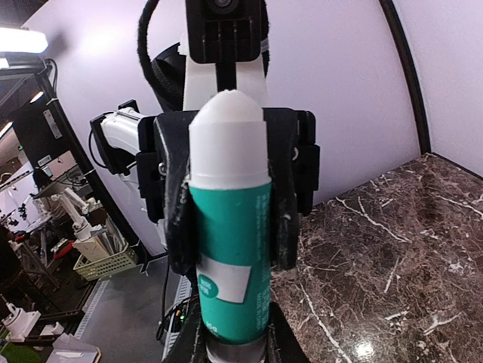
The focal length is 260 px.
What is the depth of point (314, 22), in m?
0.573
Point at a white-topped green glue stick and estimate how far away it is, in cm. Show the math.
Pixel: (230, 183)
Endpoints: (196, 226), (268, 226)
Size in pixels = 268 - 196 = 72 px
Physical size: about 1.8 cm
Depth = focal length * physical size / size in pixels = 260 * 1.8 / 72 = 6.5 cm
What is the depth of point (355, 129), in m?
0.684
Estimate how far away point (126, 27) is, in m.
0.570
